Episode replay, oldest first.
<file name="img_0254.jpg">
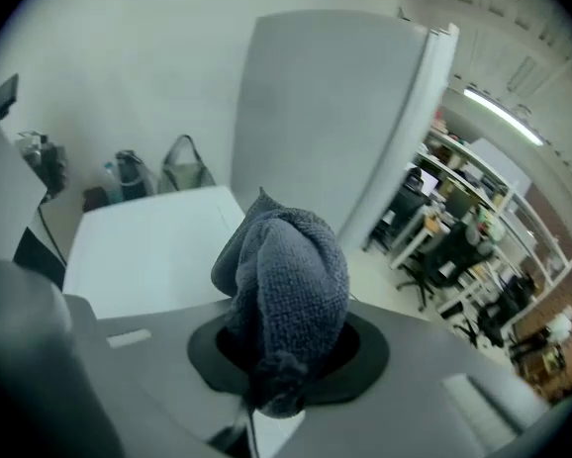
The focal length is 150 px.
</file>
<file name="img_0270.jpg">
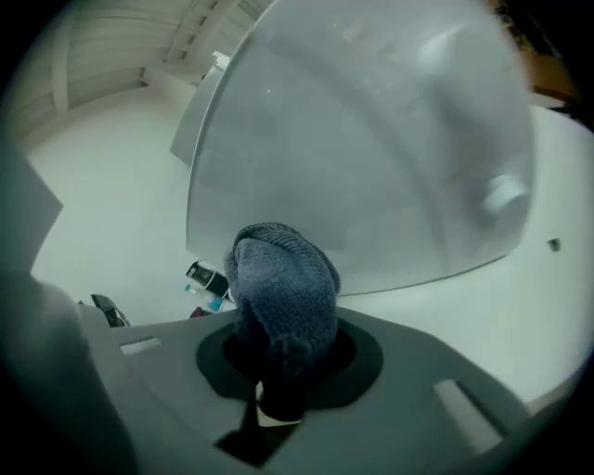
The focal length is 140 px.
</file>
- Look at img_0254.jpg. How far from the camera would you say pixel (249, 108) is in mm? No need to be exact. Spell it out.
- Four hundred eighteen millimetres
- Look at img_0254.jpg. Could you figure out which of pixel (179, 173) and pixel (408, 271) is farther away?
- Pixel (408, 271)
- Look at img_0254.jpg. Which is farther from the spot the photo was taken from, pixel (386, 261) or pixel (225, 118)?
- Pixel (386, 261)
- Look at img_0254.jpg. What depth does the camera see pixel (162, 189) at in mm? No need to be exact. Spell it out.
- Four hundred forty millimetres
